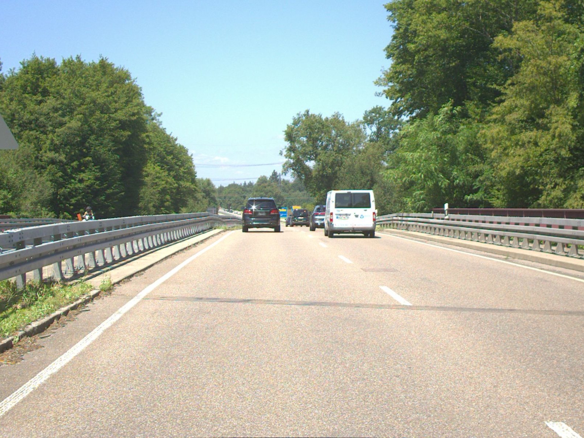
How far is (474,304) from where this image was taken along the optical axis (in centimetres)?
1578

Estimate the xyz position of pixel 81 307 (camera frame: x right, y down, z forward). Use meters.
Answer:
(-2.59, 1.08, 15.35)

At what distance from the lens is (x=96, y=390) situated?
31.0 feet

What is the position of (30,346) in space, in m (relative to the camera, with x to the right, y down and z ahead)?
(-2.47, 1.20, 11.81)

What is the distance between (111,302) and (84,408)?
7.73 meters

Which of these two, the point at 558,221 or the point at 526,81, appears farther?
the point at 526,81

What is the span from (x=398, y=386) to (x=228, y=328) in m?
4.20

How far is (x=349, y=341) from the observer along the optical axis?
1207cm

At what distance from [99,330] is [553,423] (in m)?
6.41

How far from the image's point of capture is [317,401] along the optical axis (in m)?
8.81

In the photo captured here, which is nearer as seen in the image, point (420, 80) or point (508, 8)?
point (508, 8)

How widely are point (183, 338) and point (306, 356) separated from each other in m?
1.85

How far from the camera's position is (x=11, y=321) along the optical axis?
41.8ft

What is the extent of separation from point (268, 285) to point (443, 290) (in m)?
2.86

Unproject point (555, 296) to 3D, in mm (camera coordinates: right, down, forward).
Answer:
(3540, 1041, 16821)

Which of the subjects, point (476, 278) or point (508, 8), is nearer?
point (476, 278)

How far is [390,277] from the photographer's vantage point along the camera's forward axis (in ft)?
68.8

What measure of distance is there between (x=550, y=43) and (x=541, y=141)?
177 inches

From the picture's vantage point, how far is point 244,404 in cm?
867

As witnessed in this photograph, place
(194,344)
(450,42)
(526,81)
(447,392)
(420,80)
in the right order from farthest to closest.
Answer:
1. (420,80)
2. (450,42)
3. (526,81)
4. (194,344)
5. (447,392)

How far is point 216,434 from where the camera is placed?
7.66 meters

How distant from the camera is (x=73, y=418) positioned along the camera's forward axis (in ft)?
26.9

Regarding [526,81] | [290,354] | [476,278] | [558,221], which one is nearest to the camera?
[290,354]
